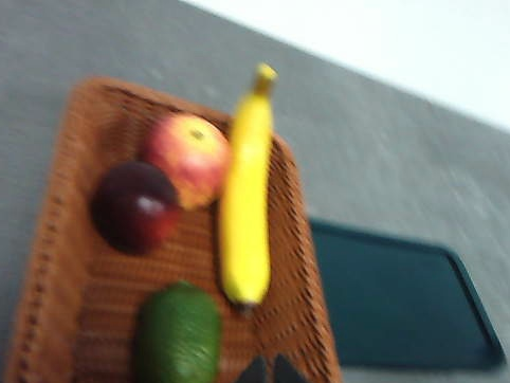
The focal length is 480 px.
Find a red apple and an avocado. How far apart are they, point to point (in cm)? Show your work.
Red apple: at (189, 158), depth ~ 36.6 cm
Avocado: at (176, 345), depth ~ 28.6 cm
Gap across the image ~ 12.8 cm
Depth gap = 36.6 - 28.6 = 8.0 cm
Straight-line distance = sqrt(gap across the image**2 + depth gap**2) = sqrt(12.8**2 + 8.0**2) = 15.1 cm
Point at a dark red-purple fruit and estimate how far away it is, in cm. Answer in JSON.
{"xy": [133, 206], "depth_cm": 32.8}
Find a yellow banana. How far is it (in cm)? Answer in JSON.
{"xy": [247, 202], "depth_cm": 39.6}
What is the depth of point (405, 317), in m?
0.47
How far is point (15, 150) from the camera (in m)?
0.38
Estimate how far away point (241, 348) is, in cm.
36.3
